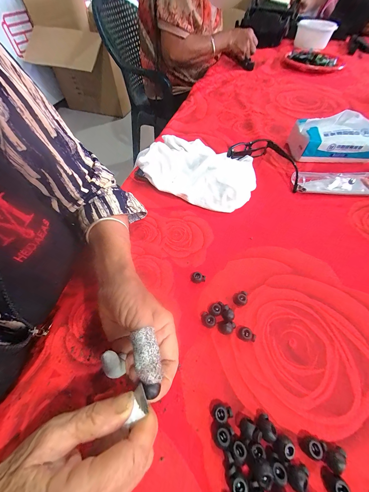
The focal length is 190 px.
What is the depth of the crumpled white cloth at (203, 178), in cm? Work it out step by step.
Opposite edges: (139, 152), (252, 191)
Real span: about 23.8 cm
Span in the image = sqrt((252 - 139)^2 + (191 - 152)^2) = 120 px
Distance = focal length * real span / span in the image = 190 * 23.8 / 120 = 37.7 cm
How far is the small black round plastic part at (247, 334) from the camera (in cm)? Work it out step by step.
Opposite edges: (236, 335), (255, 335)
Real span: about 2.2 cm
Span in the image = 255 - 236 = 19 px
Distance = focal length * real span / span in the image = 190 * 2.2 / 19 = 22.0 cm
